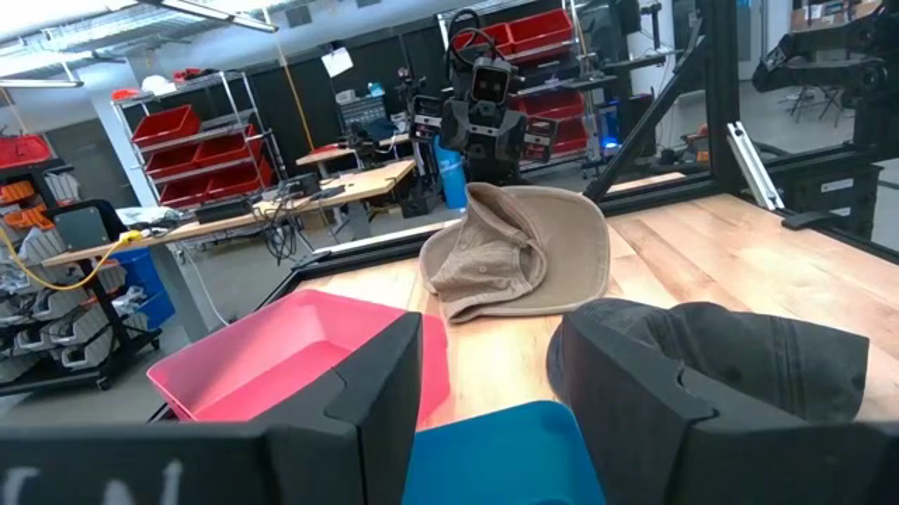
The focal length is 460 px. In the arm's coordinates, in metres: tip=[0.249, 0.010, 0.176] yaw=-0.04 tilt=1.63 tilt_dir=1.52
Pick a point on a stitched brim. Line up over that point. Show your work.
Stitched brim: at (566, 215)
Spot straight below the gripper: below the image
Gap right in the image ≈ 0.107 m
Gap up in the image ≈ 0.427 m
Image right, in the arm's axes = (cos(yaw), sin(yaw)) = (cos(-0.04), sin(-0.04)) = (0.999, -0.040)
Image up, in the arm's axes = (-sin(yaw), cos(yaw)) = (0.040, 0.999)
Move = gap right * image right + gap up * image up = 0.107 * (0.999, -0.040) + 0.427 * (0.040, 0.999) = (0.124, 0.422) m
Goal = tip + move = (0.249, 0.010) + (0.124, 0.422) = (0.373, 0.432) m
Distance to move = sqrt(0.124^2 + 0.422^2) = 0.440 m
Lined up before the move (within 0.02 m)? 0.440 >= 0.02, so no
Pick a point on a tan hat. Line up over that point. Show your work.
Tan hat: at (516, 261)
Spot straight below the gripper: below the image
Gap right in the image ≈ 0.037 m
Gap up in the image ≈ 0.414 m
Image right, in the arm's axes = (cos(yaw), sin(yaw)) = (cos(-0.04), sin(-0.04)) = (0.999, -0.040)
Image up, in the arm's axes = (-sin(yaw), cos(yaw)) = (0.040, 0.999)
Move = gap right * image right + gap up * image up = 0.037 * (0.999, -0.040) + 0.414 * (0.040, 0.999) = (0.054, 0.412) m
Goal = tip + move = (0.249, 0.010) + (0.054, 0.412) = (0.303, 0.422) m
Distance to move = sqrt(0.054^2 + 0.412^2) = 0.416 m
Lined up before the move (within 0.02 m)? 0.416 >= 0.02, so no
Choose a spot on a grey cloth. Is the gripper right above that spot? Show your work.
Grey cloth: at (791, 362)
Spot straight below the gripper: below the image
Gap right in the image ≈ 0.177 m
Gap up in the image ≈ 0.154 m
Image right, in the arm's axes = (cos(yaw), sin(yaw)) = (cos(-0.04), sin(-0.04)) = (0.999, -0.040)
Image up, in the arm's axes = (-sin(yaw), cos(yaw)) = (0.040, 0.999)
Move = gap right * image right + gap up * image up = 0.177 * (0.999, -0.040) + 0.154 * (0.040, 0.999) = (0.183, 0.147) m
Goal = tip + move = (0.249, 0.010) + (0.183, 0.147) = (0.432, 0.157) m
Distance to move = sqrt(0.183^2 + 0.147^2) = 0.235 m
Lined up (within 0.02 m)? 0.235 >= 0.02, so no
